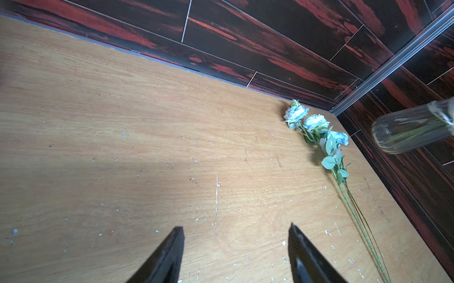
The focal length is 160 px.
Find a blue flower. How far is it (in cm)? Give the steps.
Position in the image: (314, 121)
Edge pixels: (303, 125), (325, 119)
Size in the image = √((325 − 303)² + (125 − 119)²) = 23 px
Real size ≈ 6.4 cm
Depth = focal length × real size ÷ size in the image = 160 × 6.4 ÷ 23 = 44.5 cm
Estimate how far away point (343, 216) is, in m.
0.376
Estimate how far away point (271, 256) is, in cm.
24.2
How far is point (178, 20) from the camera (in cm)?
32.4
